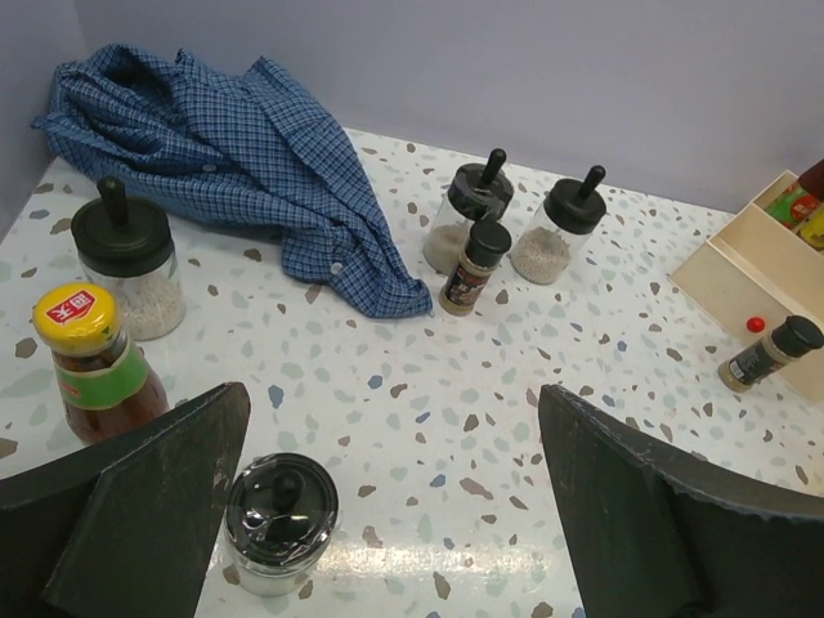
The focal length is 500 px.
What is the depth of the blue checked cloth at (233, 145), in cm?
46.9
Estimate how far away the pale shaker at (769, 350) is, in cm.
54.3
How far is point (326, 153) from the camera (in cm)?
50.7
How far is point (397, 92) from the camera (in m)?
0.66
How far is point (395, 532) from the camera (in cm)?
38.9
